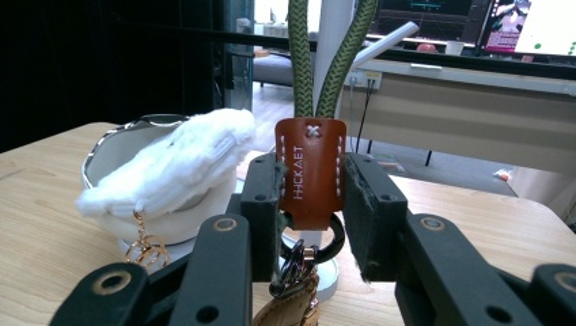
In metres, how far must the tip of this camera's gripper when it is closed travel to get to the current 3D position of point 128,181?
0.164

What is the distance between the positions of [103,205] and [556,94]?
67.28 inches

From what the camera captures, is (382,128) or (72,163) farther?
(382,128)

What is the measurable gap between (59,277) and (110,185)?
0.112m

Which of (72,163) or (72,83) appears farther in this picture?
(72,83)

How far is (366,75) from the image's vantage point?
1.365 meters

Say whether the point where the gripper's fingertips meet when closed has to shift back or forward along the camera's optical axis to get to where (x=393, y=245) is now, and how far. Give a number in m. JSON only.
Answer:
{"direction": "back", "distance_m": 0.035}

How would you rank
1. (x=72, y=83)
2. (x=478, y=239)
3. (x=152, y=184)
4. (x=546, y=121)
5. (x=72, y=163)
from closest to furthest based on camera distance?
(x=152, y=184) → (x=478, y=239) → (x=72, y=163) → (x=72, y=83) → (x=546, y=121)

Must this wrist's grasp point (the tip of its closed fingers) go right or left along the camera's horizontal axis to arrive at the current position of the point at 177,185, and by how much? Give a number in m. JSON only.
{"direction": "left", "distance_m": 0.084}

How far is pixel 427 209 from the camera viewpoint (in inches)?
15.53

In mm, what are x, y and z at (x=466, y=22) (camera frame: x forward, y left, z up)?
(1417, -867, 679)

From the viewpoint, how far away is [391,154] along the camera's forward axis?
214.8 cm

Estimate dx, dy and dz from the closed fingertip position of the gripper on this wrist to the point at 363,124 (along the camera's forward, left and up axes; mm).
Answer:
(1366, -371, 199)

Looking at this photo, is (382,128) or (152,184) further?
(382,128)

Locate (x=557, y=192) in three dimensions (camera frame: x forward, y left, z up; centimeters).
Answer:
(143.0, -131.8, -14.4)

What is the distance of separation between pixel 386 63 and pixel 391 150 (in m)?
1.017

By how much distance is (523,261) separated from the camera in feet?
1.041

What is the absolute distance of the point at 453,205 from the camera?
409 mm

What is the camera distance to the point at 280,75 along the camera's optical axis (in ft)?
9.522

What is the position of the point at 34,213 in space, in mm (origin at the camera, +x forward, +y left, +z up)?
(327, 282, -57)

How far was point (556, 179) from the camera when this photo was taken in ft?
4.762

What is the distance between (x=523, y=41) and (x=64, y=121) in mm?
1923

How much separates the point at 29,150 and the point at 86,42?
0.855 m

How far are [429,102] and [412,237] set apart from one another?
1.498 meters

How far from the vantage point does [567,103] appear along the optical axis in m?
1.279

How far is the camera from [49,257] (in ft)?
0.899

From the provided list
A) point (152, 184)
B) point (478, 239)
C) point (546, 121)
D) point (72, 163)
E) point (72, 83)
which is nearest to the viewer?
point (152, 184)
